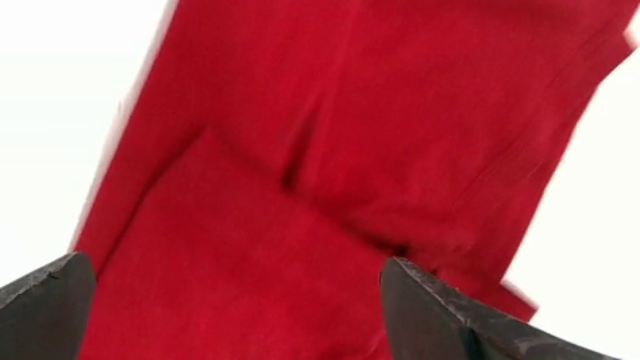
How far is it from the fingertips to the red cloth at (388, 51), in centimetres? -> 15.5
